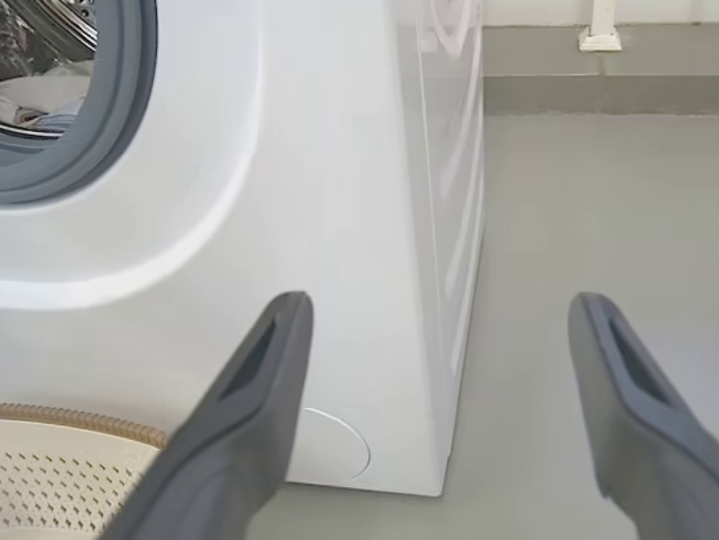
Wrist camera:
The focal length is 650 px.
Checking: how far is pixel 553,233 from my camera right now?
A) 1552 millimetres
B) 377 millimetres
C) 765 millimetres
C)
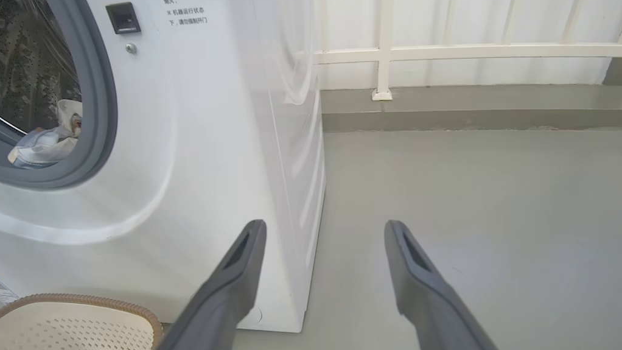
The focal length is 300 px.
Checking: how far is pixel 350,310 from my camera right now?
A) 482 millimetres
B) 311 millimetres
A)
